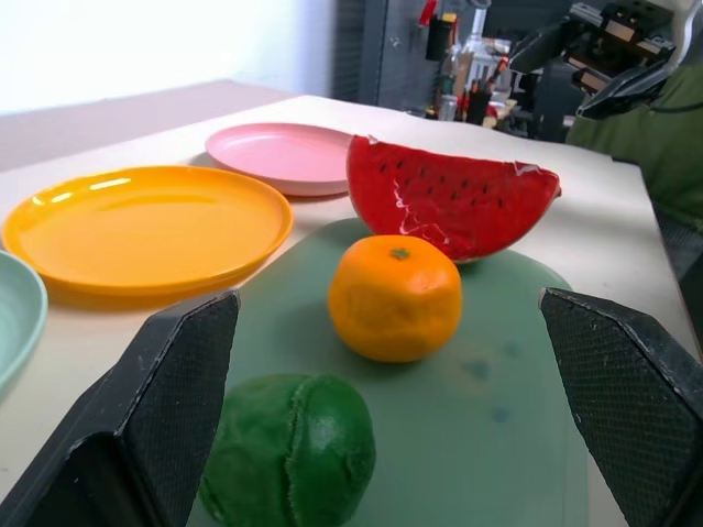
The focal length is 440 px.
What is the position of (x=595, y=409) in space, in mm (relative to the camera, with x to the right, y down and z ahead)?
(45, 27, 79)

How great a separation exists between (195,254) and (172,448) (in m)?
0.257

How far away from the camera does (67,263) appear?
0.279m

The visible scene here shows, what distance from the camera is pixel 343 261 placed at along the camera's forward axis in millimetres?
229

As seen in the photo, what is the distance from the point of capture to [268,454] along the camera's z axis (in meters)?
0.124

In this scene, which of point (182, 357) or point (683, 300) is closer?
point (182, 357)

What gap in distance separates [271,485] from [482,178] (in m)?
0.247

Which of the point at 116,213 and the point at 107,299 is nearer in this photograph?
the point at 107,299

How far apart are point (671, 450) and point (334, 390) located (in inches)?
3.92

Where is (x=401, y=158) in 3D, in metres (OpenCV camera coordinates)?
(0.037, -0.077, 0.321)

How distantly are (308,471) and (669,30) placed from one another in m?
0.353

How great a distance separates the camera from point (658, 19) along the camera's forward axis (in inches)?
11.14

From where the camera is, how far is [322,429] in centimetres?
13.0

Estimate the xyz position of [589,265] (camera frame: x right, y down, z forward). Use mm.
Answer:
(196, 2, 356)

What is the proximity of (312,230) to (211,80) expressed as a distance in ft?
2.196

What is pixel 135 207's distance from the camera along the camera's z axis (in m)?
0.357

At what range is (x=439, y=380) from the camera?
0.226m

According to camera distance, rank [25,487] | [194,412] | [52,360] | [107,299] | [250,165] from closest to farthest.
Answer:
[25,487], [194,412], [52,360], [107,299], [250,165]

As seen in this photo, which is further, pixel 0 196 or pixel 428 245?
pixel 0 196

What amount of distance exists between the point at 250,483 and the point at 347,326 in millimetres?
101

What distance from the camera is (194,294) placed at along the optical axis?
26.7 centimetres

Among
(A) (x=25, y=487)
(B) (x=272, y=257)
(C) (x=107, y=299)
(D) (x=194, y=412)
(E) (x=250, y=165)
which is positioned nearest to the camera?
(A) (x=25, y=487)

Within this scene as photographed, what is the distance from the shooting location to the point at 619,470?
0.237 ft
